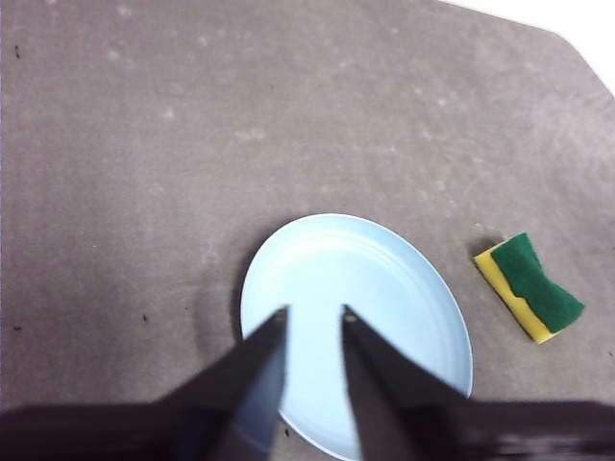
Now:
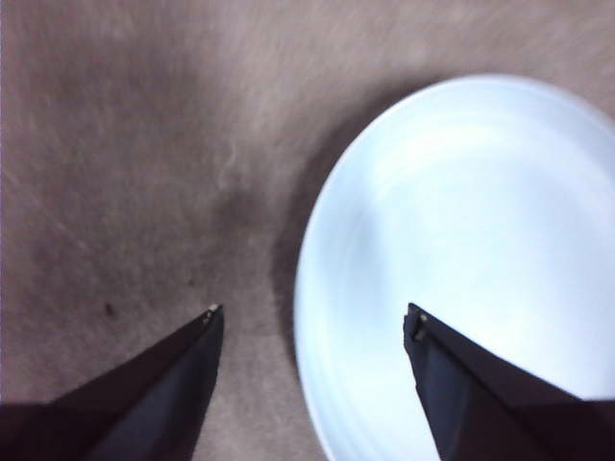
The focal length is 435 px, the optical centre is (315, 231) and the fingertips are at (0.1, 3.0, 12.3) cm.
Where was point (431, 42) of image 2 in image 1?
[311, 202]
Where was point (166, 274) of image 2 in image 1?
[174, 302]
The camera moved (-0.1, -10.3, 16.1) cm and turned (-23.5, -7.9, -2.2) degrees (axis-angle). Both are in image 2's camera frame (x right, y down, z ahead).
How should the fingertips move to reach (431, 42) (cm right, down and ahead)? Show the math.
Same point in image 1: (311, 202)
Lens distortion: small
Without the rotation = (311, 202) rotated by (23.5, 7.9, 2.2) degrees = (381, 6)
Parallax in x = 381 − 431 = -50 px
Pixels from centre = 381 − 315 = 66 px
Depth = (focal length × move right − pixels from centre × move ahead) / parallax = (435 × (-0.1) − 66 × 16.1) / (-50) = (-43.5 − 1062.6) / (-50) = -1106.1 / (-50) = 22.1 cm
Right of the camera = (x − centre x) × depth / focal length = (431 − 315) × 22.1 / 435 = 5.9 cm
Down from the camera = (y − centre y) × depth / focal length = (42 − 231) × 22.1 / 435 = -9.6 cm
From the fingertips = (right, down, depth) − fingertips = (5.9, -9.6, 22.1) − (0.1, 3.0, 12.3) = (5.8, -12.6, 9.8) cm
Would the fingertips close on that exact spot? no
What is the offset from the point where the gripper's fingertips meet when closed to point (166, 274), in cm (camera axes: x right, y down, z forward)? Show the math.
Same point in image 1: (174, 302)
Lens distortion: small
Without the rotation = (174, 302) rotated by (23.5, 7.9, 2.2) degrees = (237, 117)
Parallax in y = 117 − 274 = -157 px
Pixels from centre = 117 − 231 = -114 px
Depth = (focal length × move down − pixels from centre × move ahead) / parallax = (435 × (-10.3) − (-114) × 16.1) / (-157) = (-4480.5 − (-1835.4)) / (-157) = -2645.1 / (-157) = 16.8 cm
Right of the camera = (x − centre x) × depth / focal length = (166 − 315) × 16.8 / 435 = -5.8 cm
Down from the camera = (y − centre y) × depth / focal length = (274 − 231) × 16.8 / 435 = 1.7 cm
From the fingertips = (right, down, depth) − fingertips = (-5.8, 1.7, 16.8) − (0.1, 3.0, 12.3) = (-5.9, -1.3, 4.5) cm
Would the fingertips close on that exact spot? no
